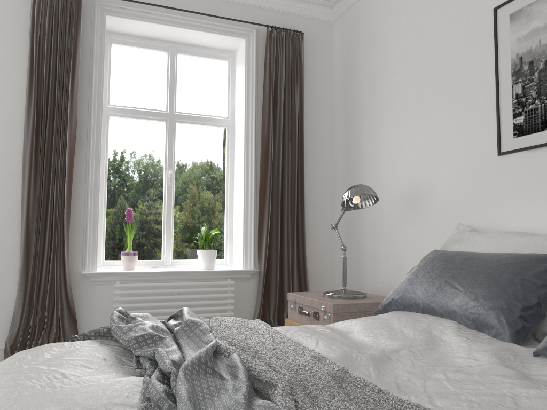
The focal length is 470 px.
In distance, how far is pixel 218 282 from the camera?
3626 millimetres

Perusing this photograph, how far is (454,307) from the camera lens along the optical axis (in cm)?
184

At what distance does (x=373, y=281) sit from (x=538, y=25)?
1.99m

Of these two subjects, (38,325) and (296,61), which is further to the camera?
(296,61)

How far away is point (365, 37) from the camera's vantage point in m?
3.80

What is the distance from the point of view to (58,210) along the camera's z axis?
10.7 ft

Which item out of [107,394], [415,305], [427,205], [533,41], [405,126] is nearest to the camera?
[107,394]

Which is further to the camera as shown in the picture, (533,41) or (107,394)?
(533,41)

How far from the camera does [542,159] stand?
2274 mm

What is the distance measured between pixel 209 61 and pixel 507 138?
2667mm

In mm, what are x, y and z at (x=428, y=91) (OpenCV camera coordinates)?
(1001, -734, 3065)

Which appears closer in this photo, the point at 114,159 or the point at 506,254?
the point at 506,254

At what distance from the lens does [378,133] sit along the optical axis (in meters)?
3.57

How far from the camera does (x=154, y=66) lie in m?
4.03

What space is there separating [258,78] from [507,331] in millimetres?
2964

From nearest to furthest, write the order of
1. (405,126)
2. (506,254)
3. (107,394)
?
(107,394) < (506,254) < (405,126)

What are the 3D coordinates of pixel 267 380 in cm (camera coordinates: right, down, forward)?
(-1, 42, 113)

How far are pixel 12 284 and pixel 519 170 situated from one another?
3207 millimetres

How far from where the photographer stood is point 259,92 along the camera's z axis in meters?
3.98

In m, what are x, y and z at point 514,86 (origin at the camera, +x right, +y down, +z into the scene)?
(1.24, -0.61, 2.44)

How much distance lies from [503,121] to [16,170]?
3.09 m

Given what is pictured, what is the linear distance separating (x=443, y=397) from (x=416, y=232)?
84.2 inches

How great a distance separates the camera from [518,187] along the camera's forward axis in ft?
7.87
